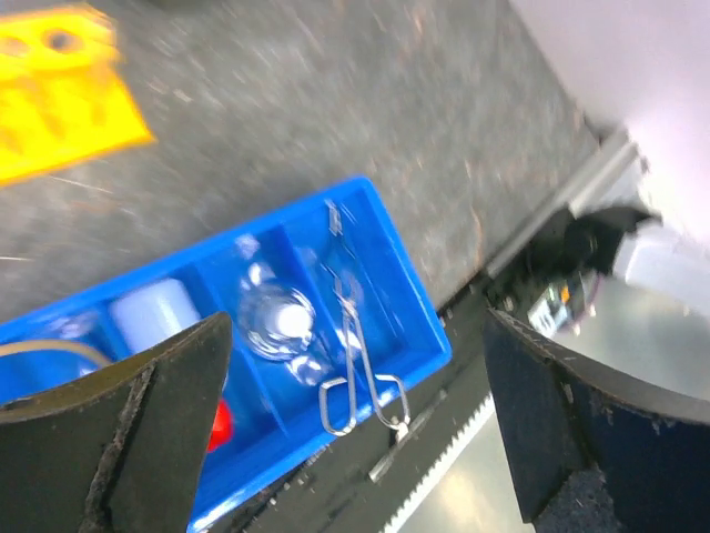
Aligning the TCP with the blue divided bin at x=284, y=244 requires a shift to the left.
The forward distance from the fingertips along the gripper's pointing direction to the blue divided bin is 21 cm.
